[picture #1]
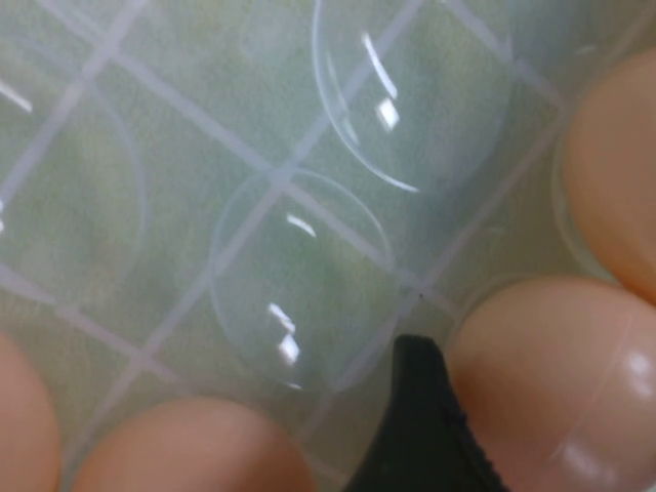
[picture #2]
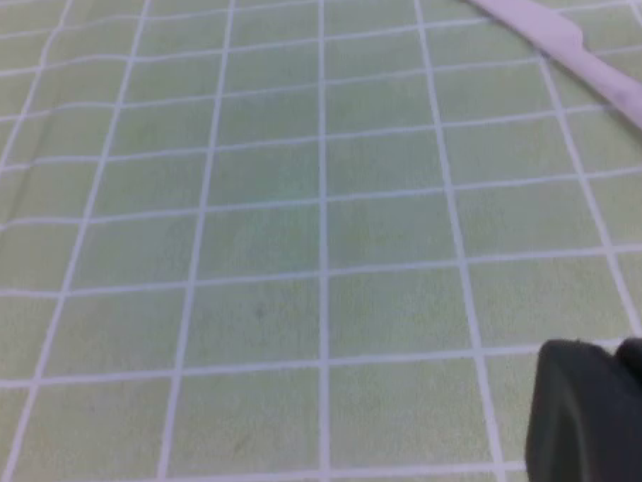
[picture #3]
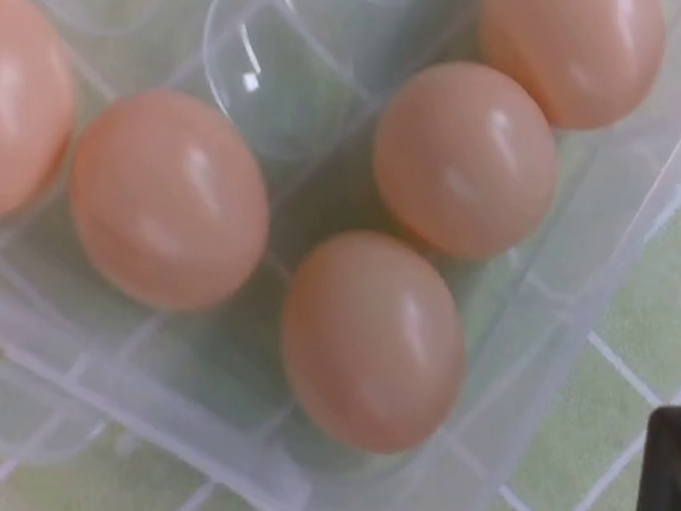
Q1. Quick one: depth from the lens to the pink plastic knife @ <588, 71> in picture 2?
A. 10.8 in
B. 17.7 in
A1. B. 17.7 in

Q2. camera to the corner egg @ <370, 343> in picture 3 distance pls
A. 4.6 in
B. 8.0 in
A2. B. 8.0 in

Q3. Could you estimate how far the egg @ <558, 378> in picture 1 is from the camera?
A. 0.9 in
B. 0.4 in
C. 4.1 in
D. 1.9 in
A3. C. 4.1 in

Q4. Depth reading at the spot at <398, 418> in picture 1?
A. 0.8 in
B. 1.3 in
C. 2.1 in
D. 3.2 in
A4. D. 3.2 in

